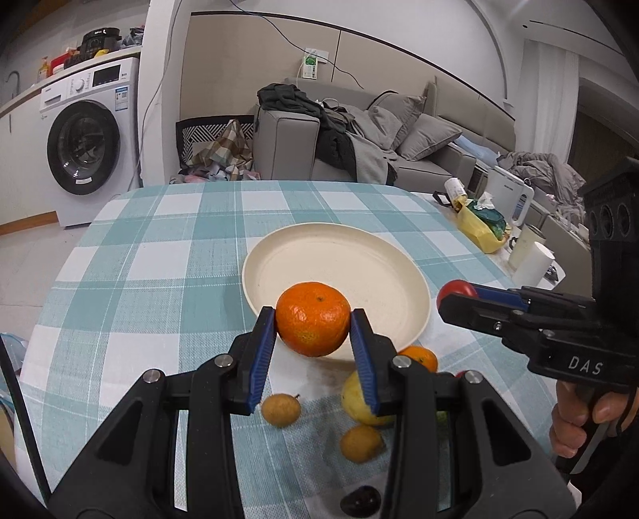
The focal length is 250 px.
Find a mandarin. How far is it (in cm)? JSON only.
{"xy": [313, 317], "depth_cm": 11.5}
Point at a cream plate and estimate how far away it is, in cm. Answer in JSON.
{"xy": [411, 279], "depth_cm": 30.9}
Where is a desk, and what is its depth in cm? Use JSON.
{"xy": [139, 279], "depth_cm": 26.0}
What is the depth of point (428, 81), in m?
1.74
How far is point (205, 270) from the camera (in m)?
0.30
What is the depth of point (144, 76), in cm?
72.2
